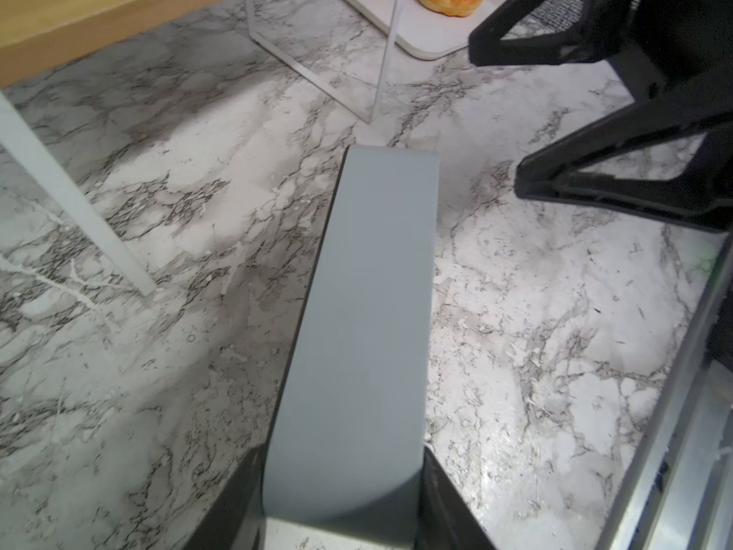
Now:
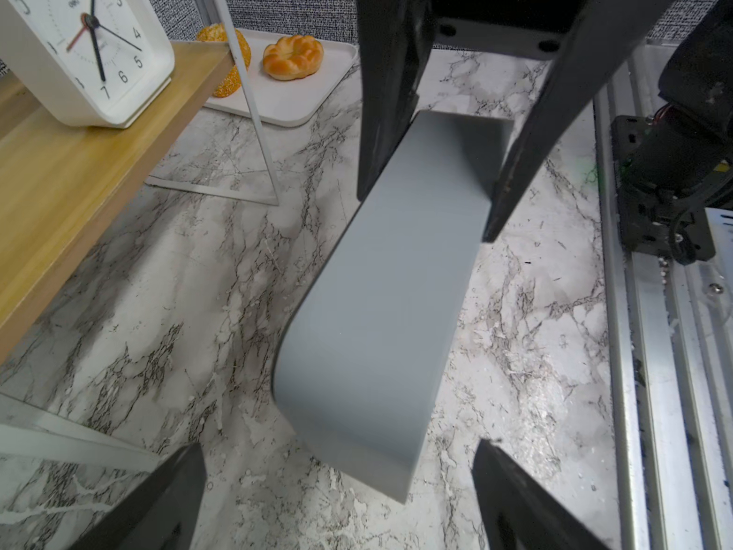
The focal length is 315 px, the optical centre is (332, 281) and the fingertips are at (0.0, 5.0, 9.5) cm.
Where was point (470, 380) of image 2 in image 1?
[484, 385]
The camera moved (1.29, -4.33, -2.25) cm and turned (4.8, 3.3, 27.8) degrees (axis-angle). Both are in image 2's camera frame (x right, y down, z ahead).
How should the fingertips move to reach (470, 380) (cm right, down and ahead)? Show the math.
Match in image 1: (484, 385)
Lens distortion: small
Without the rotation = (484, 385) rotated by (-4.8, -3.3, -27.8) degrees = (502, 331)
Shift in y = 331 - 380 = -49 px
Pixels from centre = 331 - 281 = 50 px
Depth = (focal length * move down - pixels from centre * move ahead) / shift = (315 * (-4.33) - 50 * (-2.25)) / (-49) = (-1363.95 - (-112.5)) / (-49) = -1251.45 / (-49) = 25.5 cm
Right of the camera: about 11.1 cm
Down from the camera: about 7.4 cm
From the fingertips = (right, down, depth) - fingertips = (11.1, 7.4, 25.5) - (0.0, 5.0, 9.5) = (11.1, 2.4, 16.0) cm
Between the fingers? no
